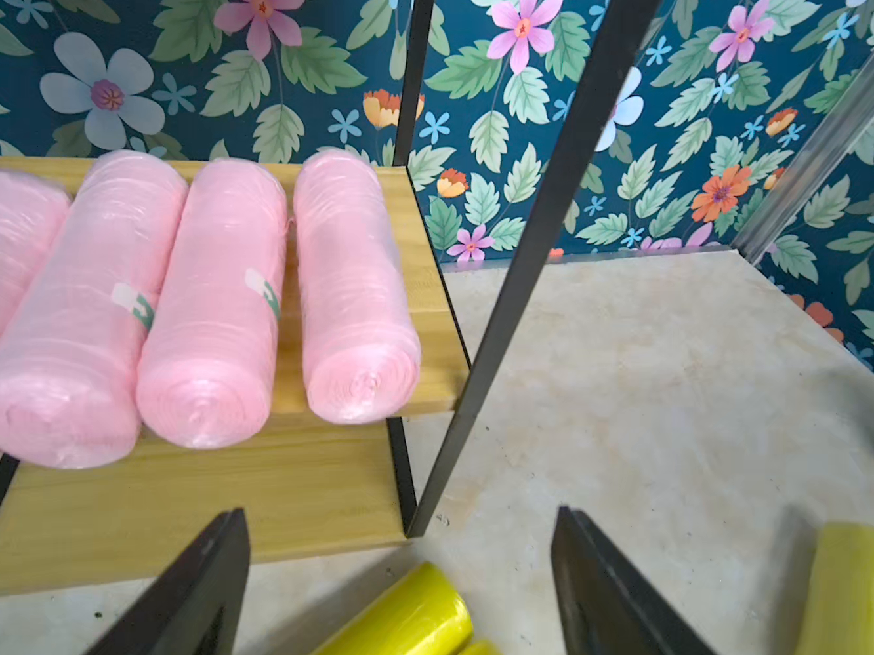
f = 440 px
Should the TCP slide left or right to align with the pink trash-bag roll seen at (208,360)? Left.
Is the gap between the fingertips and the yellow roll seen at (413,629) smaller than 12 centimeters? no
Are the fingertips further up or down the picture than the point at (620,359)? In the picture, the fingertips appear further down.
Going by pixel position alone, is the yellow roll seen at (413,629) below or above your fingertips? In the picture, the yellow roll seen at (413,629) is below the fingertips.
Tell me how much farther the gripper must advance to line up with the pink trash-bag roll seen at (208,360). Roughly 57 millimeters ahead of the tips.
